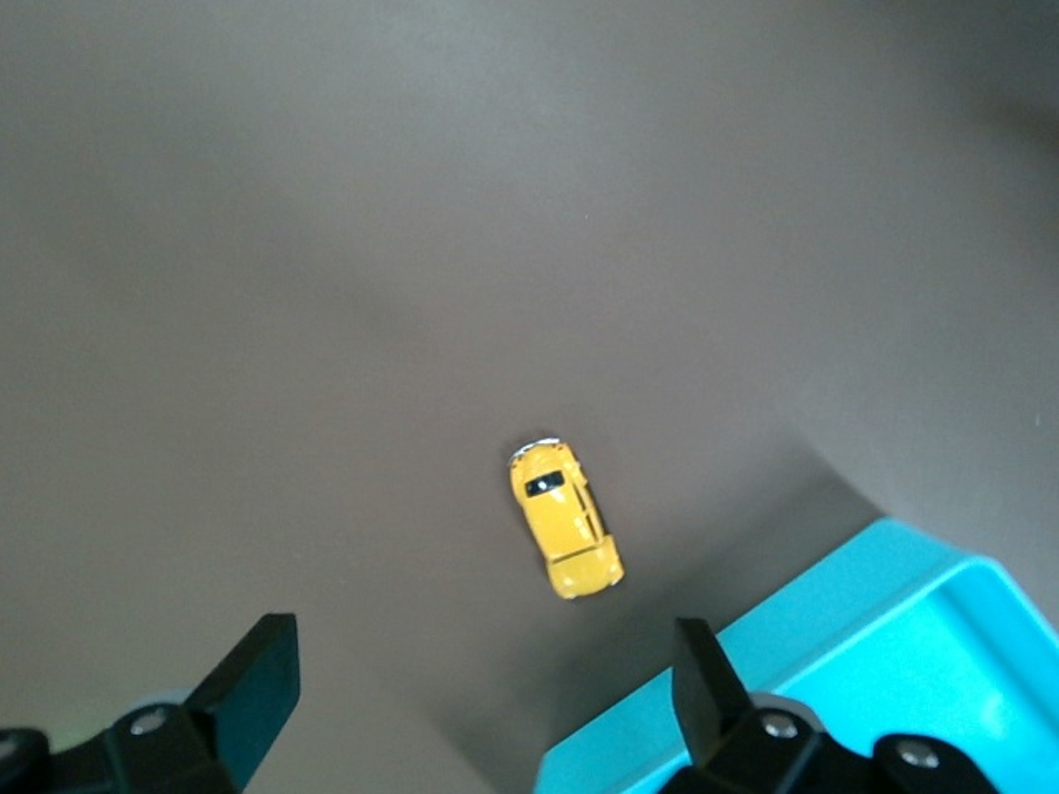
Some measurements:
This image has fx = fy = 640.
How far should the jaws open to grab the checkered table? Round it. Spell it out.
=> No checkered table in this image.
Where in the image can you see the car?
=> [563, 518]
